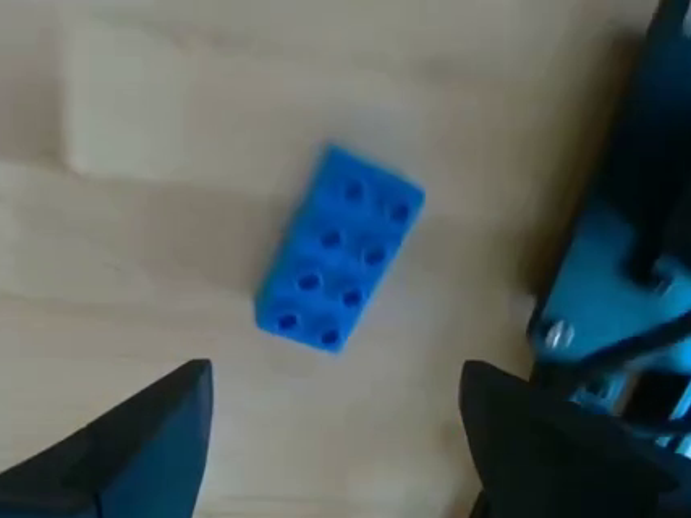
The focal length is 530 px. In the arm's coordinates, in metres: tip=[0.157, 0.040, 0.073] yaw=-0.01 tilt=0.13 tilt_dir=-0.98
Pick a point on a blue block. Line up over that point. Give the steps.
Blue block: at (339, 248)
Where the gripper would land: (310, 237)
Error right in the image ≈ 0.010 m
Error up in the image ≈ -0.004 m
Image right, in the arm's axes = (cos(yaw), sin(yaw)) = (cos(-0.01), sin(-0.01)) = (1.000, -0.010)
Image up, in the arm's axes = (-sin(yaw), cos(yaw)) = (0.010, 1.000)
Move = error right × image right + error up × image up = 0.010 × (1.000, -0.010) + (-0.004) × (0.010, 1.000) = (0.010, -0.004) m
Goal = tip + move = (0.157, 0.040) + (0.010, -0.004) = (0.167, 0.036) m
Length of the move = √(0.010² + (-0.004)²) = 0.011 m
Lined up before moving (within 0.02 m)? 0.011 < 0.02, so yes
